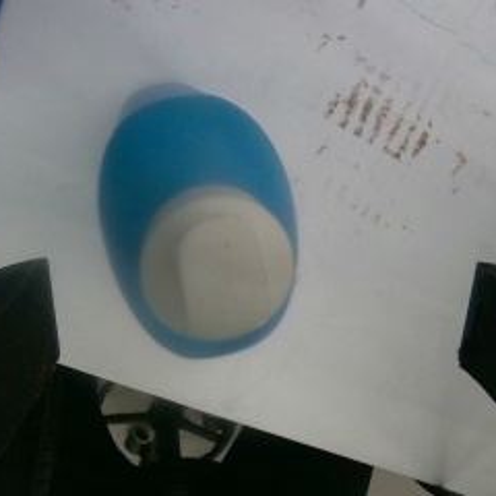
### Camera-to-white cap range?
83 millimetres.

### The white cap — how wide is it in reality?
31 millimetres.

